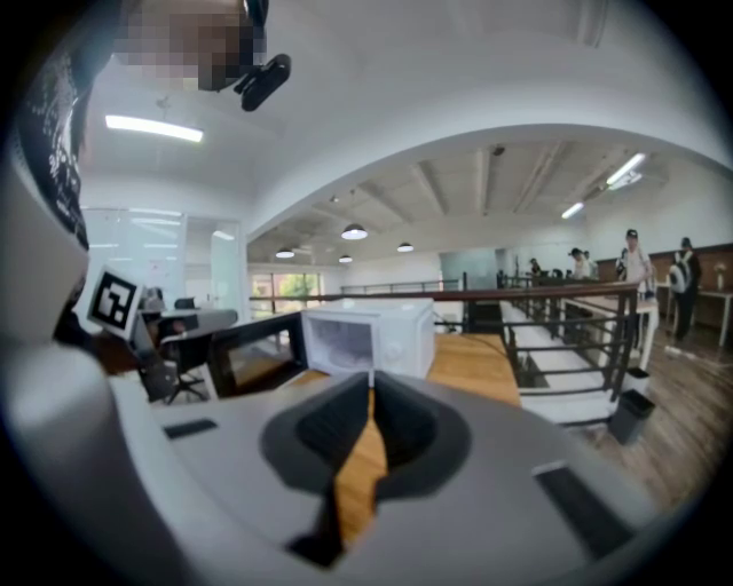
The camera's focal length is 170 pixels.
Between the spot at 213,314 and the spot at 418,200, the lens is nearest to the spot at 213,314.
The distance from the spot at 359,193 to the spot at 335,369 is 4.20 meters.
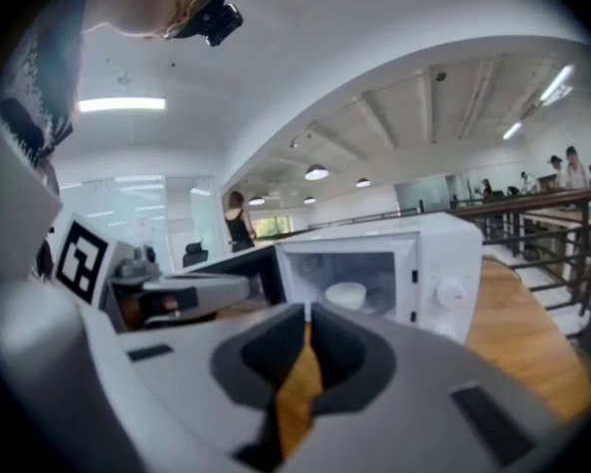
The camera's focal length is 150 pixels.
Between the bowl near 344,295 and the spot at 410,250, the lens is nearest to the spot at 410,250.
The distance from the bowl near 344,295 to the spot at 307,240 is 0.16 meters.
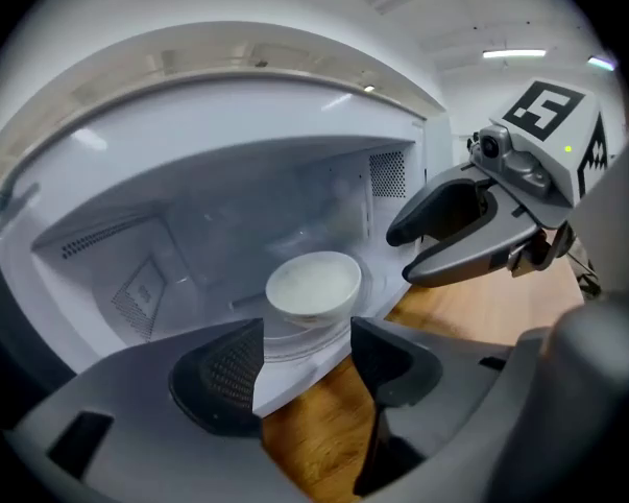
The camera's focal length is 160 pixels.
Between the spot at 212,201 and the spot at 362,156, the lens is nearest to the spot at 362,156.
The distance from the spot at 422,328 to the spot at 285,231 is 0.33 meters.
